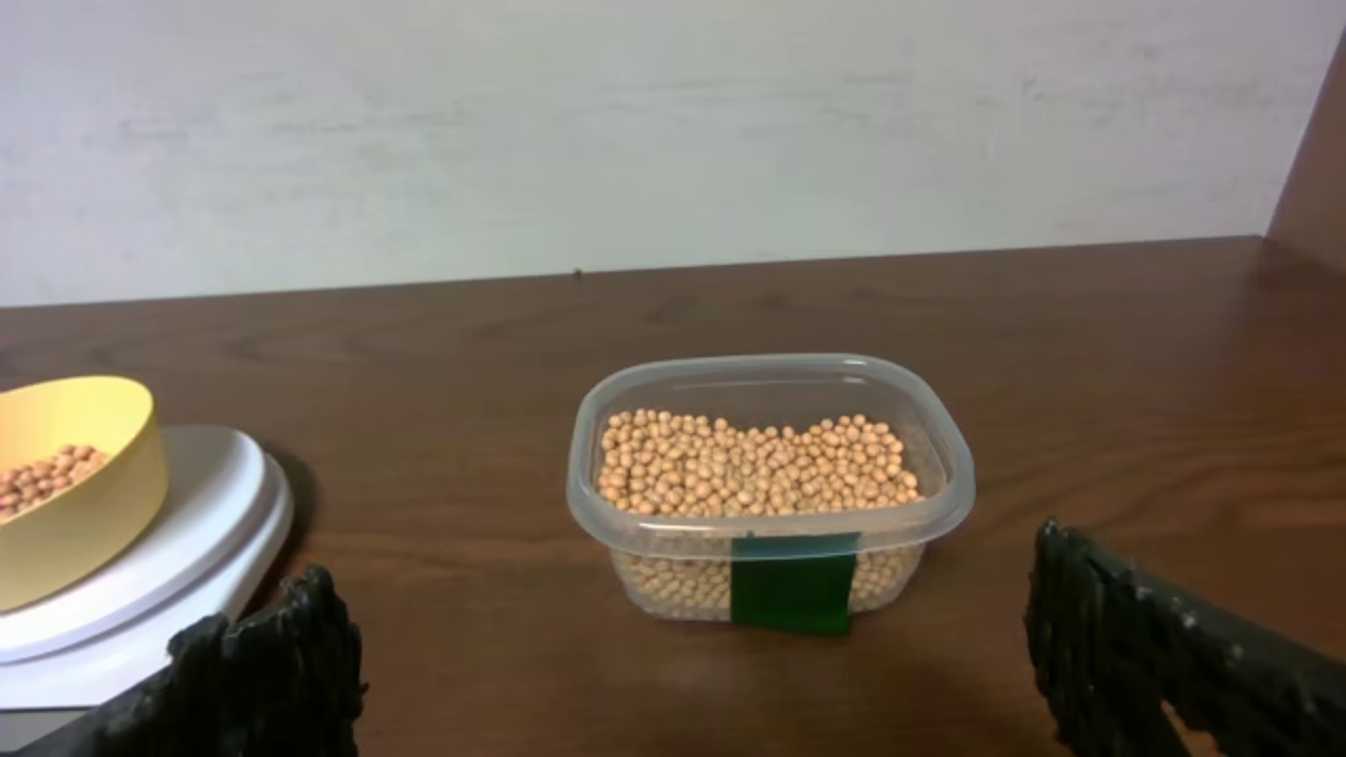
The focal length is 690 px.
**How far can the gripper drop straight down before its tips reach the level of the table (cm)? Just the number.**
16.7

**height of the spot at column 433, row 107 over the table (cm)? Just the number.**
14.9

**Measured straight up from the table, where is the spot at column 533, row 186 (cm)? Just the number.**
8.2

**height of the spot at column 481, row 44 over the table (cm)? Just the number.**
19.2

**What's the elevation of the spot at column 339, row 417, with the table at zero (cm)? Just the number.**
0.0

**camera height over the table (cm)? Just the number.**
24.7

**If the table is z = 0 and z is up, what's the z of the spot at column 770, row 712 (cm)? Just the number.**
0.0

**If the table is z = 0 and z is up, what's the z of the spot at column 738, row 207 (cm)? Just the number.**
5.4

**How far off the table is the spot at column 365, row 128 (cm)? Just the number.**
13.6

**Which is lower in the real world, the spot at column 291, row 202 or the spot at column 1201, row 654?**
spot at column 291, row 202

